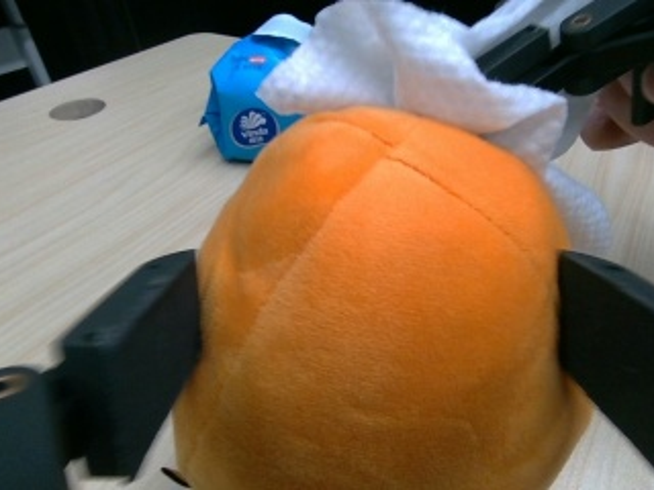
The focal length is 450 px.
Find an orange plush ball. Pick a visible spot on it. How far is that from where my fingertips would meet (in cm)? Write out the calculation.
Where the fingertips would meet: at (372, 274), depth ≈ 11.4 cm
Orange plush ball: at (379, 382), depth ≈ 7.4 cm
Ahead = object depth - fingertip depth = 7.4 - 11.4 = -4.0 cm
Right of the fingertips ≈ -0.2 cm
Down from the fingertips ≈ 1.6 cm
Total distance = √(ahead² + right² + down²) = √((-4.0)² + (-0.2)² + 1.6²) = 4.3 cm
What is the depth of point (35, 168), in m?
0.338
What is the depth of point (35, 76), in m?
1.742
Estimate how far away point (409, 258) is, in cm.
7.6
